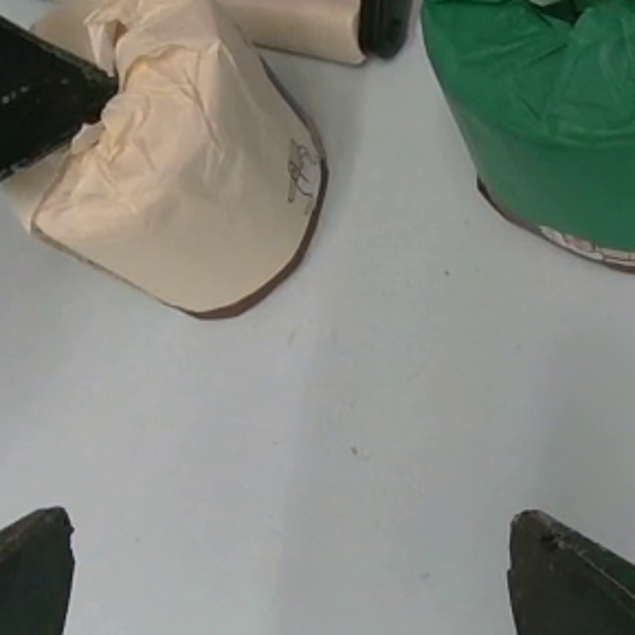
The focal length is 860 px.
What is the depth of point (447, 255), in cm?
37.8
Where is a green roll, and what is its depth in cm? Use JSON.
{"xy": [607, 38], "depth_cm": 24.2}
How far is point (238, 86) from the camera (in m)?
0.325
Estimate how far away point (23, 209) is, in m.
0.343
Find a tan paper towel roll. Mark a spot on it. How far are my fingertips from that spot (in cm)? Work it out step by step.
Where the fingertips would meet: pixel (286, 531), depth ≈ 14.9 cm
Tan paper towel roll: pixel (187, 192), depth ≈ 32.7 cm
Forward = object depth - fingertip depth = 32.7 - 14.9 = 17.8 cm
Right of the fingertips ≈ -3.9 cm
Down from the fingertips ≈ -10.9 cm
Straight-line distance = √(forward² + right² + down²) = √(17.8² + (-3.9)² + (-10.9)²) = 21.2 cm
